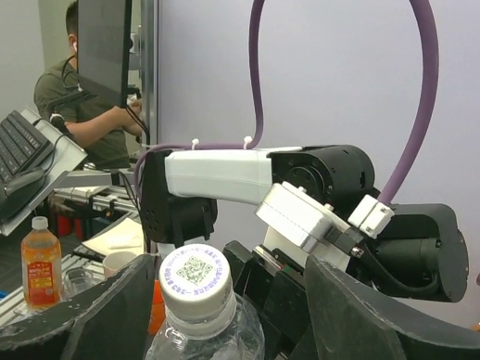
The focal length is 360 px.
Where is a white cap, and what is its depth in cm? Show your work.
Pixel: (195, 274)
Opposite edges: (189, 245), (206, 335)
Span in pixels = √((206 − 189)² + (335 − 245)²) = 92 px
True span ≈ 4.2 cm
Depth = focal length × true span / span in pixels = 360 × 4.2 / 92 = 16.4 cm
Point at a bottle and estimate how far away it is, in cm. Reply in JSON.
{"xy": [40, 246], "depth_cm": 77.8}
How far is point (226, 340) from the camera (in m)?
0.175
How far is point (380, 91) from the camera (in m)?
0.622
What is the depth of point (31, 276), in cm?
78.2
